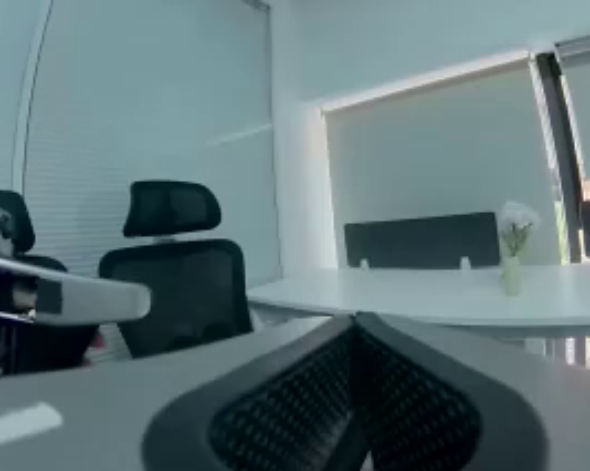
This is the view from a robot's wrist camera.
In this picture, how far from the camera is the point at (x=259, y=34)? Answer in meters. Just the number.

1.661

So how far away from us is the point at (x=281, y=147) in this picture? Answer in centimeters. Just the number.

177.4

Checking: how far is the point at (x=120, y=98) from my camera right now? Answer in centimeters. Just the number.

119.3

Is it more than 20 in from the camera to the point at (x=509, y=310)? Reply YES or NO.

YES

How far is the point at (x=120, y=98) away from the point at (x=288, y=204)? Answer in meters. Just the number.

0.956

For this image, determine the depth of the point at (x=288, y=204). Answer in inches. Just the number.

71.1

